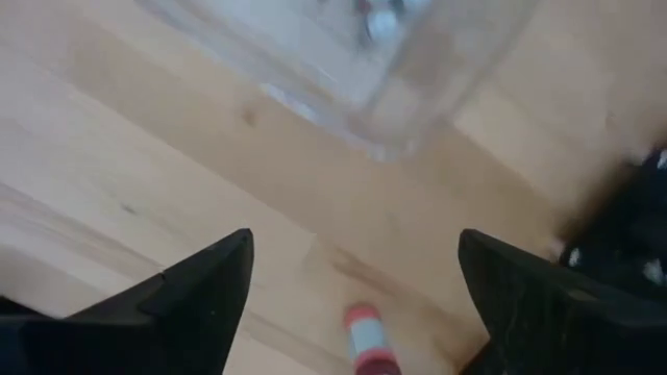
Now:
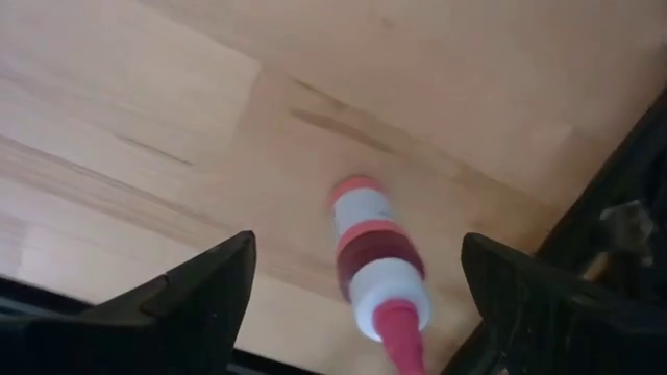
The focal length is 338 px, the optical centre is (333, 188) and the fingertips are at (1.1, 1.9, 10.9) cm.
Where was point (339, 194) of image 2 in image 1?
[353, 314]
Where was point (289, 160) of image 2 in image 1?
[324, 290]
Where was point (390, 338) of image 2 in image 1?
out of view
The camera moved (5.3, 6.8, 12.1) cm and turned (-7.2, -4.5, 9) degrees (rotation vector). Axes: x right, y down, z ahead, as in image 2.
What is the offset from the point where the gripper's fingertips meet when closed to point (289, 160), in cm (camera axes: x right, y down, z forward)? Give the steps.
In image 1: (324, 290)
Lens distortion: small
With the camera's turn undone = (324, 290) rotated by (7.2, 4.5, -9) degrees = (363, 244)
Parallax in y = 244 - 160 = 84 px
Pixels from centre = 244 - 188 = 56 px
Depth = (focal length * move down - pixels from centre * move ahead) / parallax = (338 * 6.8 - 56 * 12.1) / 84 = (2298.4 - 677.6) / 84 = 1620.8 / 84 = 19.3 cm
Right of the camera = (x - centre x) * depth / focal length = (289 - 333) * 19.3 / 338 = -2.5 cm
Down from the camera = (y - centre y) * depth / focal length = (160 - 188) * 19.3 / 338 = -1.6 cm
Offset = (right, down, depth) - fingertips = (-2.5, -1.6, 19.3) - (1.1, 1.9, 10.9) = (-3.6, -3.5, 8.4) cm
Would closing now pinch that exact spot? no
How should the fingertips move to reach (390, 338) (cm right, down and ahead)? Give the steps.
In image 1: out of view, so can't triangulate
Depth ~ 10.4 cm
Right of the camera = (x - centre x) * depth / focal length = (390 - 333) * 10.4 / 338 = 1.8 cm
Down from the camera = (y - centre y) * depth / focal length = (338 - 188) * 10.4 / 338 = 4.6 cm
Offset = (right, down, depth) - fingertips = (1.8, 4.6, 10.4) - (1.1, 1.9, 10.9) = (0.7, 2.7, -0.5) cm
Would closing now pinch that exact spot? no
